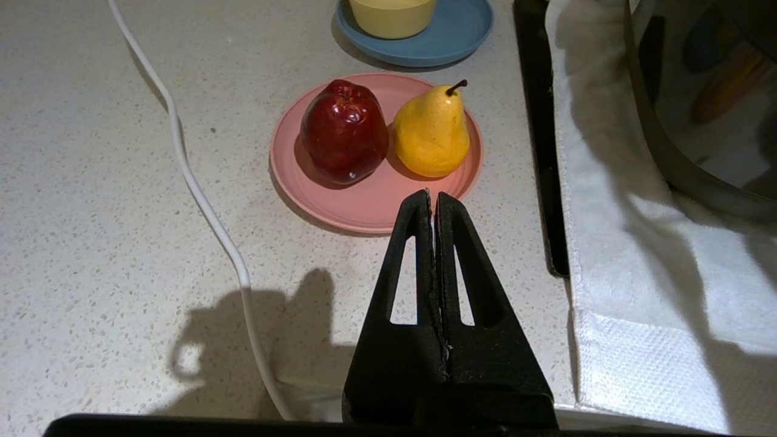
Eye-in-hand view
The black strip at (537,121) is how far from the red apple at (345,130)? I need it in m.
about 0.238 m
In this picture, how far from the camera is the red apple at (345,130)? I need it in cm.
about 31.1 cm
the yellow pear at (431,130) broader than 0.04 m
yes
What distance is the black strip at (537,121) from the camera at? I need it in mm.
about 437 mm
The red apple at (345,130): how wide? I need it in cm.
about 7.1 cm
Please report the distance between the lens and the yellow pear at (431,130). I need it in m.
about 0.331 m
